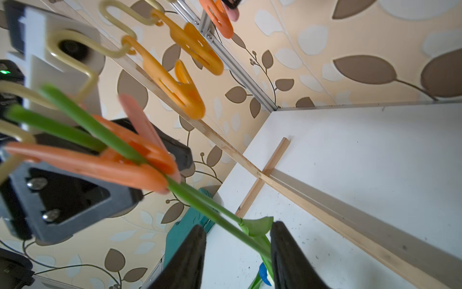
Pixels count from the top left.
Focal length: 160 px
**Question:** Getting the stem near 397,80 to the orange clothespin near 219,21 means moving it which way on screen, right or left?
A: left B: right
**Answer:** A

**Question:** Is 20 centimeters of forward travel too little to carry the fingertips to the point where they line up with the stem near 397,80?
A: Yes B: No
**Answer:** A

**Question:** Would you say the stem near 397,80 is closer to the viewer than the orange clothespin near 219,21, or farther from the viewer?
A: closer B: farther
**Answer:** B

